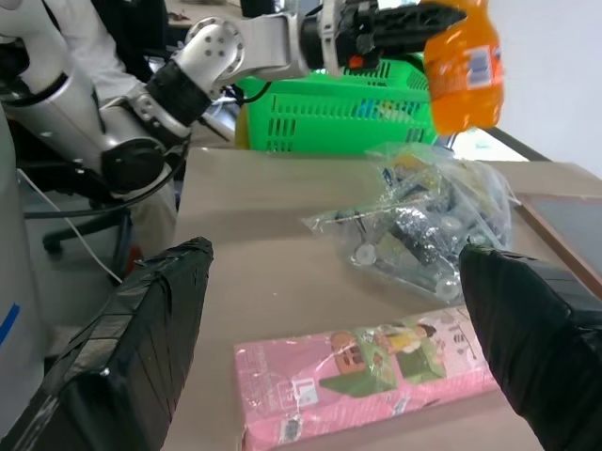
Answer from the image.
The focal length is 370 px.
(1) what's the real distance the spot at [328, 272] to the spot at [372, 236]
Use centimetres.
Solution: Estimated: 6.2 centimetres.
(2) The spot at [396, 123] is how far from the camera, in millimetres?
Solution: That's 646 millimetres.
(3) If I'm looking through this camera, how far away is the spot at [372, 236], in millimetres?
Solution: About 388 millimetres.
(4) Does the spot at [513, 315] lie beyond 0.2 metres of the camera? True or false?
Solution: false
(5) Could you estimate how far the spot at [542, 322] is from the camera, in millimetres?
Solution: That's 68 millimetres.
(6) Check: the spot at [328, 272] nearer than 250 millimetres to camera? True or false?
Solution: false
